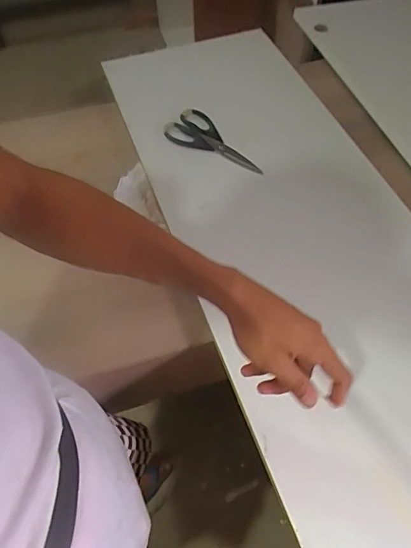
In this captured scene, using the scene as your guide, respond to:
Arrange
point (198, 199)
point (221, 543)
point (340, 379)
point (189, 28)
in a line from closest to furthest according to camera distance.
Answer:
1. point (340, 379)
2. point (198, 199)
3. point (221, 543)
4. point (189, 28)

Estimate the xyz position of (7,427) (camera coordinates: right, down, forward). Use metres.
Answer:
(-0.144, 0.112, 0.318)

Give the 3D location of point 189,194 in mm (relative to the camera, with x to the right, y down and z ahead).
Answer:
(-30, -144, 793)

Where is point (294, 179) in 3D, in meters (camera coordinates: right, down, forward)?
(0.165, -0.176, 0.811)

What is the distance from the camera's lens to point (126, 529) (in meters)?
0.442

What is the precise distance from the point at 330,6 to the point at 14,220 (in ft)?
2.623

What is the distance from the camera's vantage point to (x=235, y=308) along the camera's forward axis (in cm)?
40.0

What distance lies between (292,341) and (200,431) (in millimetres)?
988

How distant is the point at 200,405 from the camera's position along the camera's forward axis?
129.3 centimetres

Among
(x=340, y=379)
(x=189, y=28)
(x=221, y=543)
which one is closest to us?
(x=340, y=379)

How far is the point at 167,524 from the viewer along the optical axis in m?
1.242

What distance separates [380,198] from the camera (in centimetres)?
74.7

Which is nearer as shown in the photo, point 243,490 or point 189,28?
point 243,490

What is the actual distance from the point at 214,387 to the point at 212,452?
0.640 feet

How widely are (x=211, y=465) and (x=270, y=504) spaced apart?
0.194 metres

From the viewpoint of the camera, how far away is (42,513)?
13.18 inches

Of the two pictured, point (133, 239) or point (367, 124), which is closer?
point (133, 239)

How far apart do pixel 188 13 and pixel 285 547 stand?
1.958 metres

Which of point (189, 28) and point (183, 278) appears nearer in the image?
point (183, 278)

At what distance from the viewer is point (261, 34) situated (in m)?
0.986

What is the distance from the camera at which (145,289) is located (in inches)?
27.28

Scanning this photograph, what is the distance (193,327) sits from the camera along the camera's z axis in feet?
2.171

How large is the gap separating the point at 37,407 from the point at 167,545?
107.8cm
